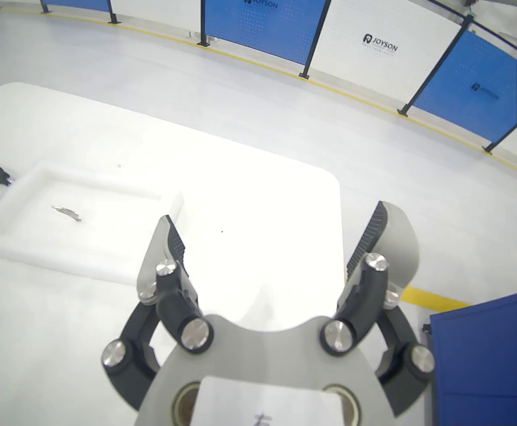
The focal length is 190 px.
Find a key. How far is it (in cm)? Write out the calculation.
Position in the image: (66, 212)
Edge pixels: (54, 205), (80, 219)
Span in the image = √((80 - 54)² + (219 - 205)²) = 30 px
Actual span ≈ 4.6 cm
Depth = focal length · actual span / span in the image = 190 · 4.6 / 30 = 29.1 cm
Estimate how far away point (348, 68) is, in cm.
247.8
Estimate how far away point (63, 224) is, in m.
0.289
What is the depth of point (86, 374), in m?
0.202
